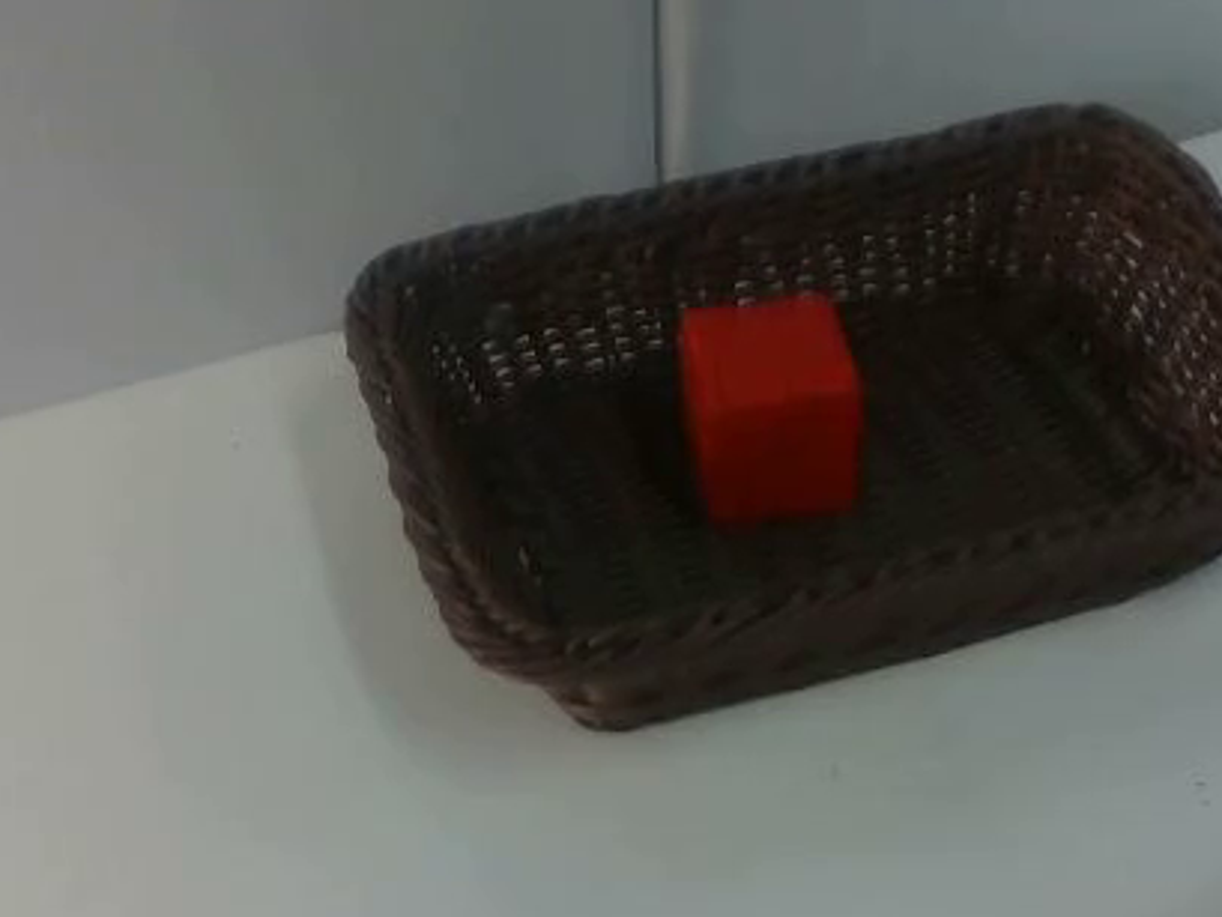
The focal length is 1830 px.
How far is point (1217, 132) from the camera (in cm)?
75.2
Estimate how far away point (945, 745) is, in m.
0.57
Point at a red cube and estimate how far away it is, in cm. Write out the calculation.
Position in the image: (775, 404)
Edge pixels: (761, 304), (788, 514)
Size in pixels = √((788 − 761)² + (514 − 304)²) = 212 px
Actual size ≈ 6.7 cm
Distance = focal length × actual size ÷ size in pixels = 1830 × 6.7 ÷ 212 = 57.8 cm
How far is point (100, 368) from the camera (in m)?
0.66
